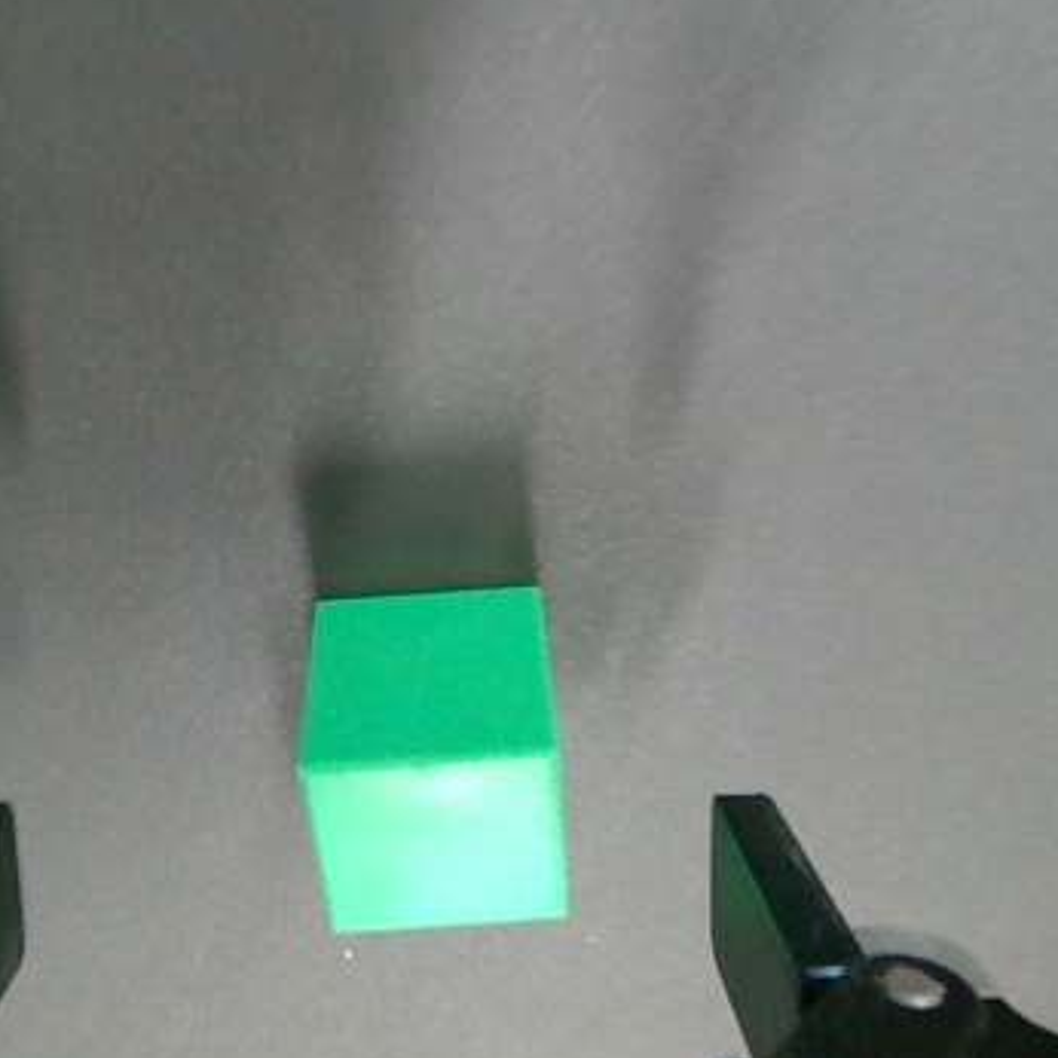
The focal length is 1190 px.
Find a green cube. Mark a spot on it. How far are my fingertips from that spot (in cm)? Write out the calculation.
Where the fingertips would meet: pixel (369, 877), depth ≈ 16.4 cm
Green cube: pixel (429, 765), depth ≈ 15.6 cm
Forward = object depth - fingertip depth = 15.6 - 16.4 = -0.8 cm
Right of the fingertips ≈ 0.8 cm
Down from the fingertips ≈ -1.8 cm
Distance = √(forward² + right² + down²) = √((-0.8)² + 0.8² + (-1.8)²) = 2.1 cm
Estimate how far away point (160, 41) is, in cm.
13.9
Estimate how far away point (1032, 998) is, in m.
0.241
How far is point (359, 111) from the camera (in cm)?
14.4
